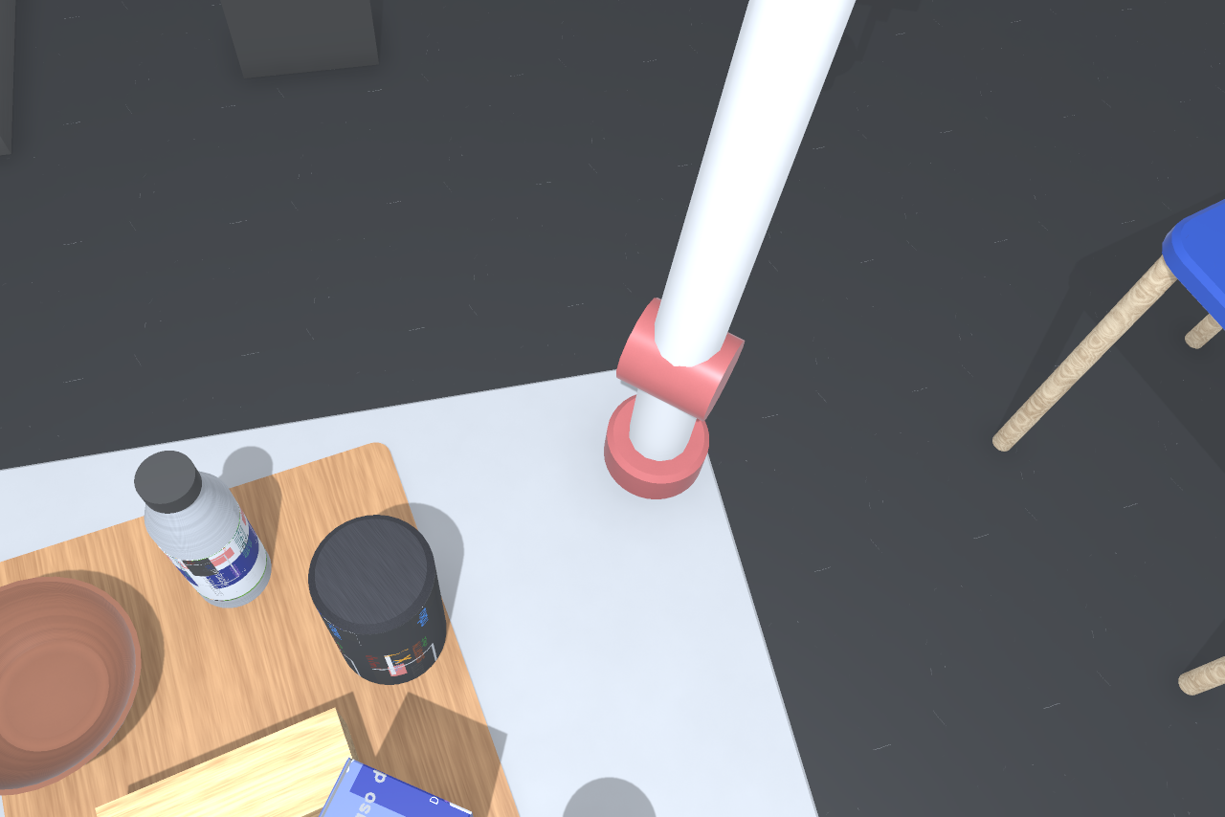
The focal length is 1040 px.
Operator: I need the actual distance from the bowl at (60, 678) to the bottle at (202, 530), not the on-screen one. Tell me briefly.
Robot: 15.9 centimeters
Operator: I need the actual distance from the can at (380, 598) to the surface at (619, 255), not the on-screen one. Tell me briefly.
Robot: 106.7 centimeters
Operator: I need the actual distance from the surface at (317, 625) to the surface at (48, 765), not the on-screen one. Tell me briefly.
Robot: 16.3 centimeters
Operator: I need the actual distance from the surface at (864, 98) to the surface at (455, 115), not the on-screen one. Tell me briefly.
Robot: 68.1 centimeters
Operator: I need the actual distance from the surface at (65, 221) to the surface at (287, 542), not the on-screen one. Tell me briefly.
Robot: 105.8 centimeters
